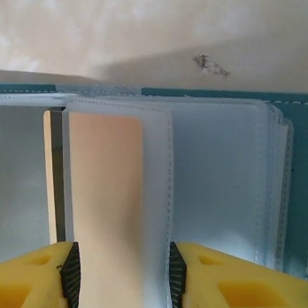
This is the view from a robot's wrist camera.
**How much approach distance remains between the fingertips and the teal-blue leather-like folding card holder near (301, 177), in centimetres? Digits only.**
1.7

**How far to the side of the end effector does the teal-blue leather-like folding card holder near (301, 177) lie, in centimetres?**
5.2 to the right

